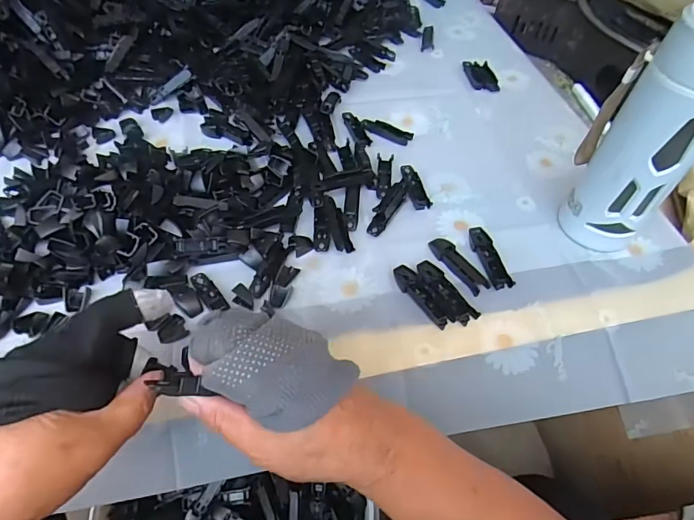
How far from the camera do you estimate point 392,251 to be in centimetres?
44.0

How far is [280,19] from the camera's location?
0.627m

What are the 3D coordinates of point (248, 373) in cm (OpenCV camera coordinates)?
(-4.9, 5.6, 23.3)

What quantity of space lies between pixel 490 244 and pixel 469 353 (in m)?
0.114

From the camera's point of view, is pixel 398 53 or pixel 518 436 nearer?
pixel 398 53

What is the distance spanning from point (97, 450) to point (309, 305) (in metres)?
0.205

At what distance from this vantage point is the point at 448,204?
0.490 m

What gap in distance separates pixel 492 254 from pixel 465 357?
0.357 ft

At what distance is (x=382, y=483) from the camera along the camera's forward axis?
25.2 cm

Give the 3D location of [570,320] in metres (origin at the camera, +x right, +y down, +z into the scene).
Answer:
(0.193, 0.052, 0.407)

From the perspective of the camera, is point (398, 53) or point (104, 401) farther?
point (398, 53)

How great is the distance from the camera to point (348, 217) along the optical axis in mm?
458

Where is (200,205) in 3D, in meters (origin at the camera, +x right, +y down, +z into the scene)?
(-0.139, -0.052, 0.445)

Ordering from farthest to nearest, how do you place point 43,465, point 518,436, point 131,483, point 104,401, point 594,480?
point 518,436
point 594,480
point 131,483
point 104,401
point 43,465

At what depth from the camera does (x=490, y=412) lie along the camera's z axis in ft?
1.242

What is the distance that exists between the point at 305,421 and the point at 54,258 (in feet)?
1.002

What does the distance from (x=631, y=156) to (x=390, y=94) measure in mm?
306

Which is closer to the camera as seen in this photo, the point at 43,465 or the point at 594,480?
the point at 43,465

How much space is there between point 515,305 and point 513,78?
0.364 m

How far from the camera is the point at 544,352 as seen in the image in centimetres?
39.4

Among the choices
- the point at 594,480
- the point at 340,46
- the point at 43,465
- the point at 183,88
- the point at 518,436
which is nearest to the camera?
the point at 43,465

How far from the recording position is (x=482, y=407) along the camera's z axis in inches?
14.94

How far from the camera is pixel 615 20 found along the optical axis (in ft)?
2.416
